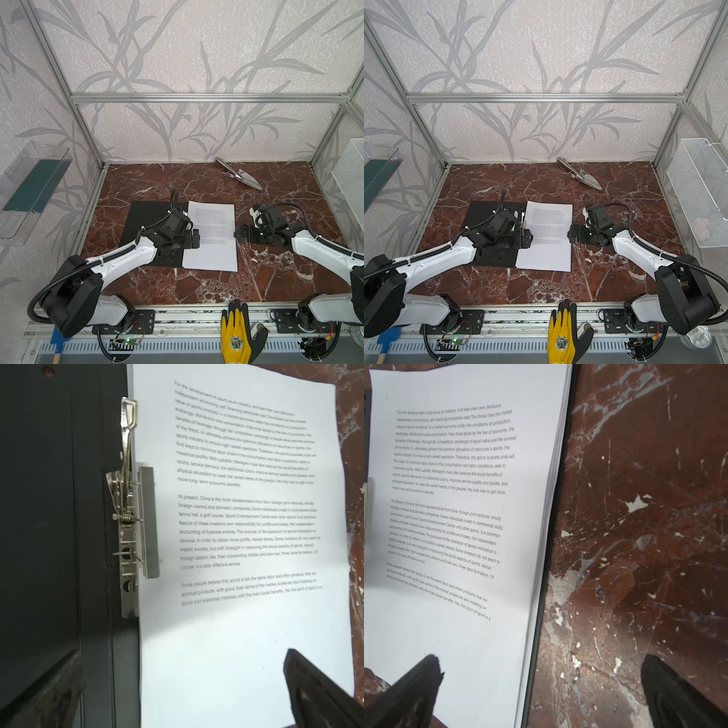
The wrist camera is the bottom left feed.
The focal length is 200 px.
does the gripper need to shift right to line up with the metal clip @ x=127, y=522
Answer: No.
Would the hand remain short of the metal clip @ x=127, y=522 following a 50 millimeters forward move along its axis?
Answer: Yes.
